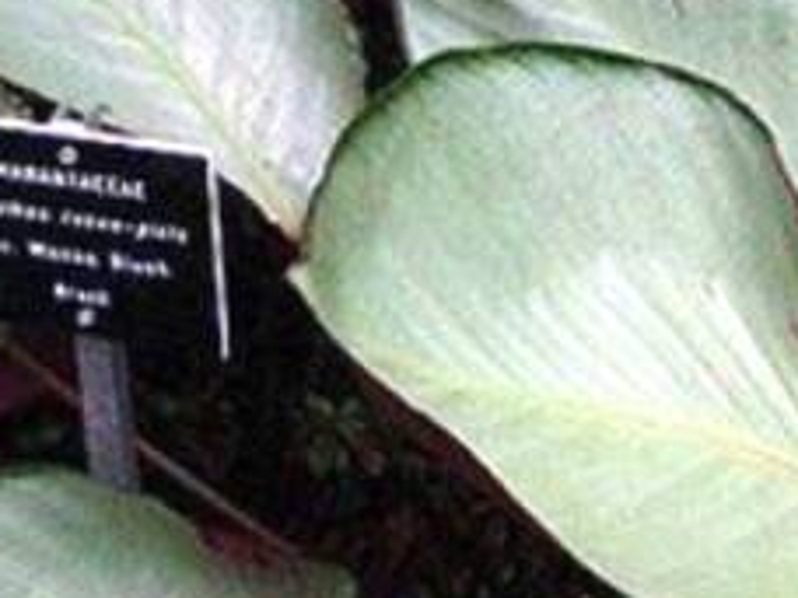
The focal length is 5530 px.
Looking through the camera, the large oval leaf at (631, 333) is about 166 centimeters away.
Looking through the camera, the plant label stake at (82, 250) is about 170 centimeters away.
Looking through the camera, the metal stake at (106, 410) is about 175 centimeters away.
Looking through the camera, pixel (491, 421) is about 163 centimeters away.
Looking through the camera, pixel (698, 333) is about 166 centimeters away.
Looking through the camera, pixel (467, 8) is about 174 centimeters away.
